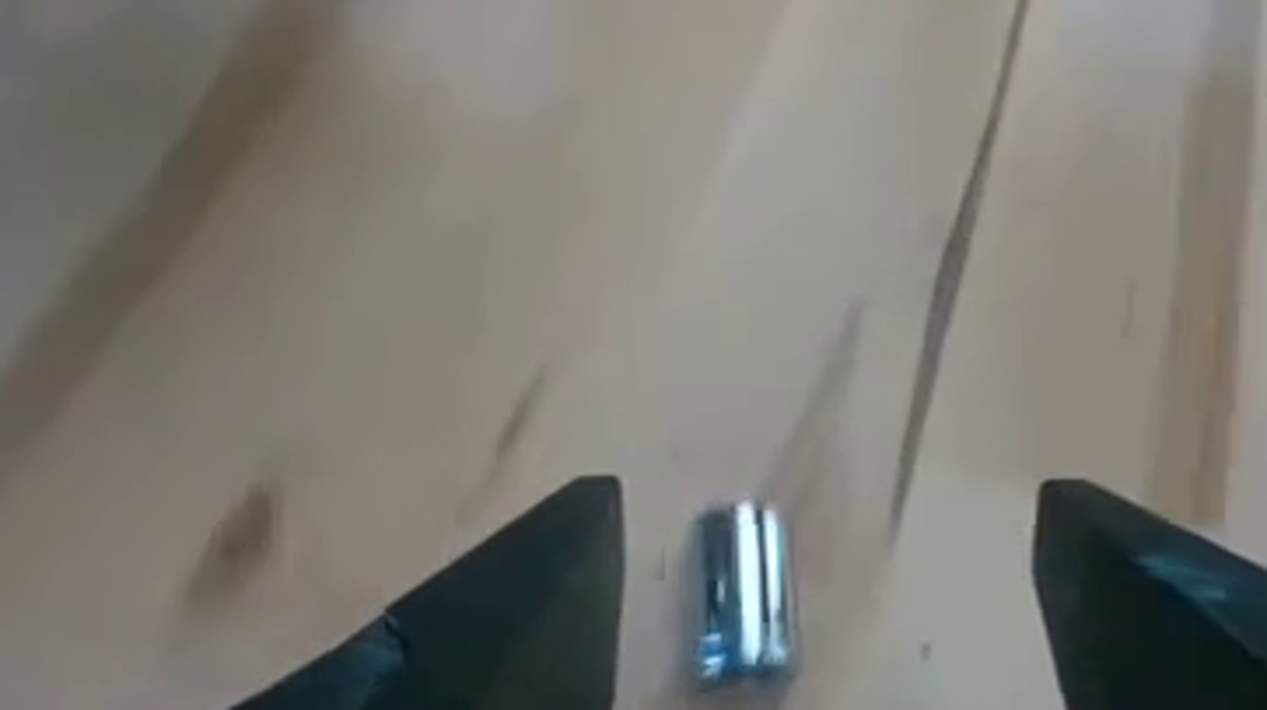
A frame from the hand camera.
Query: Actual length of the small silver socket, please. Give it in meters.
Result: Approximately 0.023m.
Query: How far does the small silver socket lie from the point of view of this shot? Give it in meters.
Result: Approximately 0.145m.
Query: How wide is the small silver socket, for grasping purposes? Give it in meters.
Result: Approximately 0.012m.
